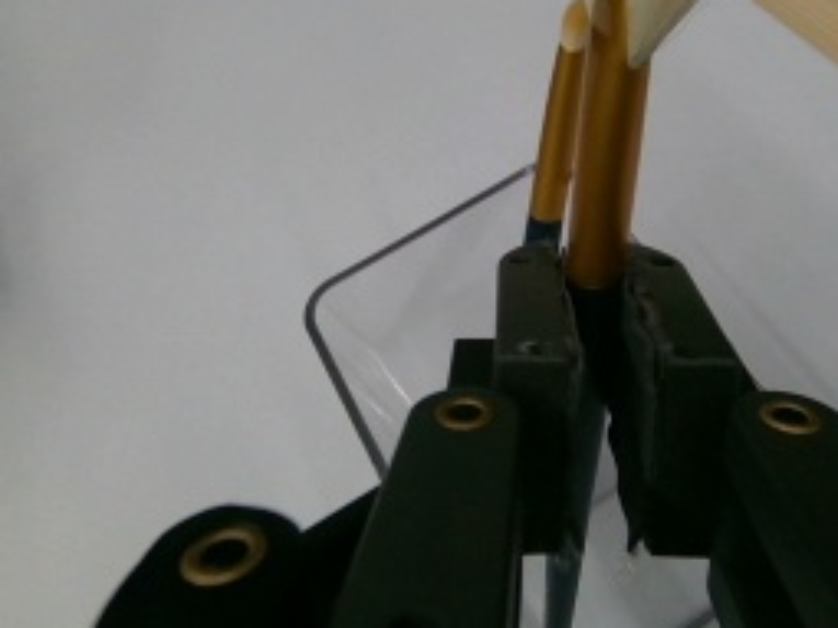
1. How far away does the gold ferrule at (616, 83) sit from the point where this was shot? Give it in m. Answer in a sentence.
The gold ferrule at (616, 83) is at a depth of 0.087 m.
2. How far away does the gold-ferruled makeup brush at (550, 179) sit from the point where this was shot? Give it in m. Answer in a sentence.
The gold-ferruled makeup brush at (550, 179) is at a depth of 0.126 m.
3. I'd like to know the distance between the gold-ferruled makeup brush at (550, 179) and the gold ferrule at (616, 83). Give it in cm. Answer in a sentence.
The distance of the gold-ferruled makeup brush at (550, 179) from the gold ferrule at (616, 83) is about 4.1 cm.
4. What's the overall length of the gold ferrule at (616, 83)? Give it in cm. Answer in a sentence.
The span of the gold ferrule at (616, 83) along its longest direction is 3.6 cm.
